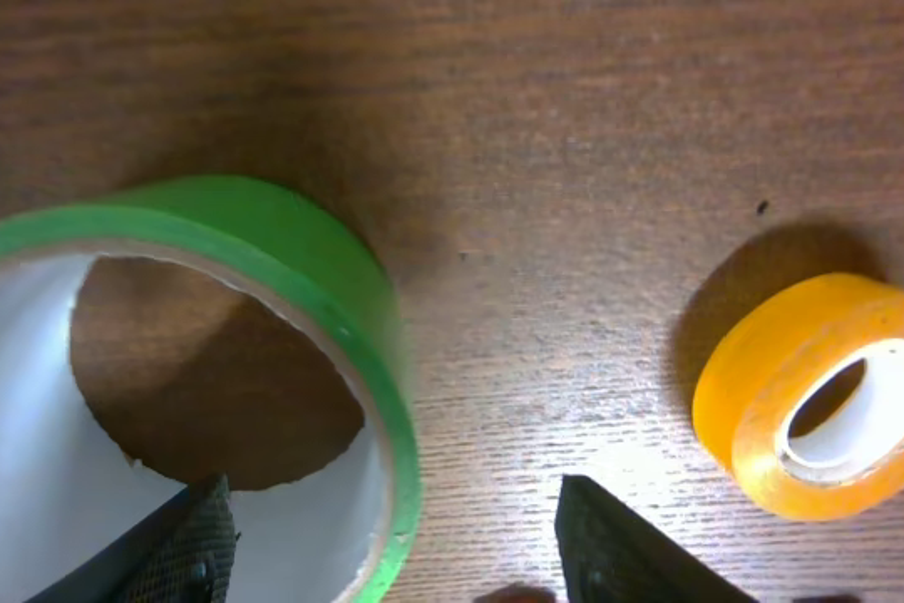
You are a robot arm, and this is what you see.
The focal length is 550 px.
Operator: If this photo were cropped to just its right half, would most of the smaller amber tape roll at pixel column 841, row 320 survive the crop?
Robot: yes
Operator: If you rotated this photo by 180 degrees, would the smaller amber tape roll at pixel column 841, row 320 be the lower of the two, compared with the green tape roll at pixel column 226, row 225?
Robot: no
Operator: If the picture were rotated 270 degrees clockwise, would the smaller amber tape roll at pixel column 841, row 320 appear below or above the green tape roll at pixel column 226, row 225?
Robot: above
Operator: If this photo were flipped vertically, which side would the green tape roll at pixel column 226, row 225 be on, left or right?
Robot: left
